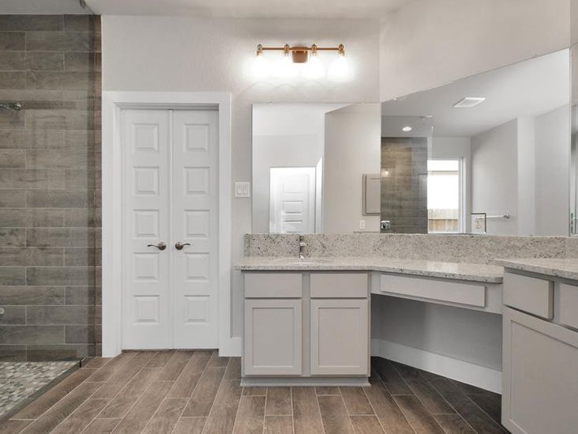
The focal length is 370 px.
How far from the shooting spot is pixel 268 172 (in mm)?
2990

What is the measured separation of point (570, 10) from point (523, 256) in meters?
1.44

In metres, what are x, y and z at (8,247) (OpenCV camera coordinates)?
(-1.84, 0.20, 2.40)

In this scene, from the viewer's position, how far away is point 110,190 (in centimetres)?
300

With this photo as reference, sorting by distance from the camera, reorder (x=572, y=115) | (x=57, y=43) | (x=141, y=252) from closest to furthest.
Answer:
(x=572, y=115), (x=57, y=43), (x=141, y=252)

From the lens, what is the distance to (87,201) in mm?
2856

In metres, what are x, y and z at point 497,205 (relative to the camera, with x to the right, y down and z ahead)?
(1.38, -0.07, 2.45)

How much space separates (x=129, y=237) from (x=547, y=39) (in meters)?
3.25

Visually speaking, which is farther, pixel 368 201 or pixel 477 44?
pixel 368 201

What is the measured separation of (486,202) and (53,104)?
3069 mm

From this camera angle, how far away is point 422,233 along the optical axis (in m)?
2.78

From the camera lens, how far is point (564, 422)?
1.43 m

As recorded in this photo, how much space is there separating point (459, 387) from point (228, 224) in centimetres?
205

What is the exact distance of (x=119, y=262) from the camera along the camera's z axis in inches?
120

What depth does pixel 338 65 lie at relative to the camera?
9.98ft

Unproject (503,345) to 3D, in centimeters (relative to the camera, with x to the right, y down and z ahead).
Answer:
(106, 63, 182)

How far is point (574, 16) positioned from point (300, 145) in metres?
1.82

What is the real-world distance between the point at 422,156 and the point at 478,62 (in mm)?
697

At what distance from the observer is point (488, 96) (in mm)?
2470

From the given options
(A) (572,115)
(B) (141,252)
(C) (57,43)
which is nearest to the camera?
(A) (572,115)

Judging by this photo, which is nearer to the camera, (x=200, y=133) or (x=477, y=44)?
(x=477, y=44)

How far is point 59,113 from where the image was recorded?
2656 mm
